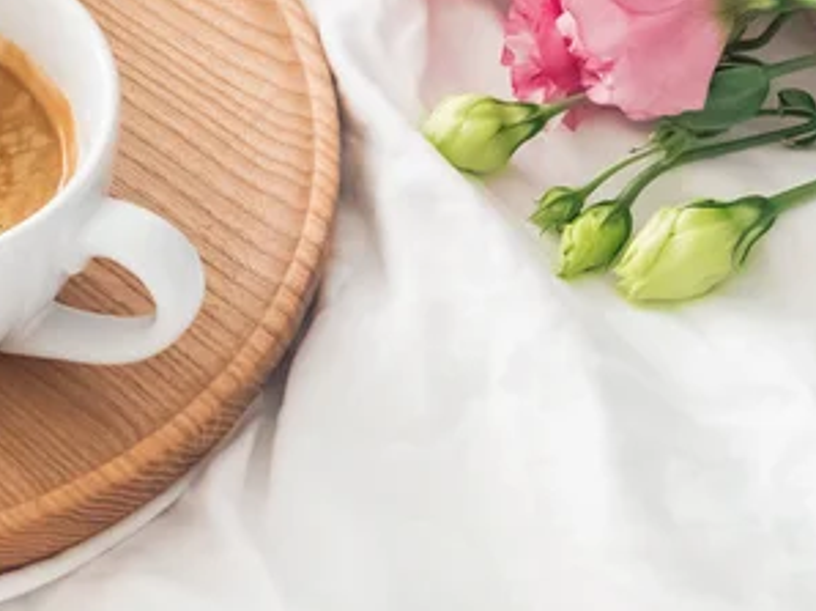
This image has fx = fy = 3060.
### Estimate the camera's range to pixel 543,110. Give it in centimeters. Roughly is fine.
around 67 cm

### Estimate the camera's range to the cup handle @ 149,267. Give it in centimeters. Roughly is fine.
around 60 cm

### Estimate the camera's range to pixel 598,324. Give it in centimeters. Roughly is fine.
around 65 cm

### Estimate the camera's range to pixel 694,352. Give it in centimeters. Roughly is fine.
around 65 cm

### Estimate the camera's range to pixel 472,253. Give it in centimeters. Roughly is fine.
around 66 cm

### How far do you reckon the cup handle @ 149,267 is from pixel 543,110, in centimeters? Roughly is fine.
around 12 cm

